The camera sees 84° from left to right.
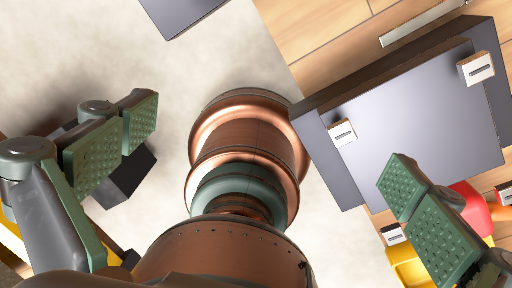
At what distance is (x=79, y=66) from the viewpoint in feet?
4.051

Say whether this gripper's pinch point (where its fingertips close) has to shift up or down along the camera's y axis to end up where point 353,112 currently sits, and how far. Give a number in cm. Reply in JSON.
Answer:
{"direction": "up", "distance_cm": 3.7}

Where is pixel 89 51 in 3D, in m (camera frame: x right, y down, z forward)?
(-0.699, -0.388, 1.204)

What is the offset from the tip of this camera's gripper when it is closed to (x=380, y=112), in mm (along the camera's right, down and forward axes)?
(142, -37, 181)

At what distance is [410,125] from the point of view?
1.167 feet

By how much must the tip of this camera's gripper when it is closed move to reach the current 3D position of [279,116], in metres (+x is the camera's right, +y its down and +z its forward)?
(0.078, -0.101, 0.907)

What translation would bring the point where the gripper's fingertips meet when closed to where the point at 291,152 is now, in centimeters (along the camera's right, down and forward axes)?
(11.9, 3.3, 87.1)

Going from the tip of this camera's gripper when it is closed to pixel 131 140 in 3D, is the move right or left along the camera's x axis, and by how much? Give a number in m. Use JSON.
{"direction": "left", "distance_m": 0.070}

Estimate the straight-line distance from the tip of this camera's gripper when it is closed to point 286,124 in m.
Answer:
0.926

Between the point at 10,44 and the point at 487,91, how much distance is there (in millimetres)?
1614

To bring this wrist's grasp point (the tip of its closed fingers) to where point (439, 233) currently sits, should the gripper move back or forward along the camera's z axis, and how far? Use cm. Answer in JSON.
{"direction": "back", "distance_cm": 5.1}

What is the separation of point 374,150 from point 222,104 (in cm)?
78.5

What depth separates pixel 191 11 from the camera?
1.176 feet

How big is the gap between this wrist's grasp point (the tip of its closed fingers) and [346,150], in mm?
233

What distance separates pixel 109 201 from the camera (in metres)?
1.091

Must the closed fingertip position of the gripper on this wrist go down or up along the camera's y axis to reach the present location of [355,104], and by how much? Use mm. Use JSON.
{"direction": "up", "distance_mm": 46}

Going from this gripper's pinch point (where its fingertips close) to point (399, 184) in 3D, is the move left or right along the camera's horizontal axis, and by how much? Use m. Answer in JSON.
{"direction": "right", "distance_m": 0.067}

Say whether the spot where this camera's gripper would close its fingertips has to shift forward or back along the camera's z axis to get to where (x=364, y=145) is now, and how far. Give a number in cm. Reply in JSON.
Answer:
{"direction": "forward", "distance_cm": 20.1}

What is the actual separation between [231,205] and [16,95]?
1.236 metres

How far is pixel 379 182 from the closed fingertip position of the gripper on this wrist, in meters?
0.070
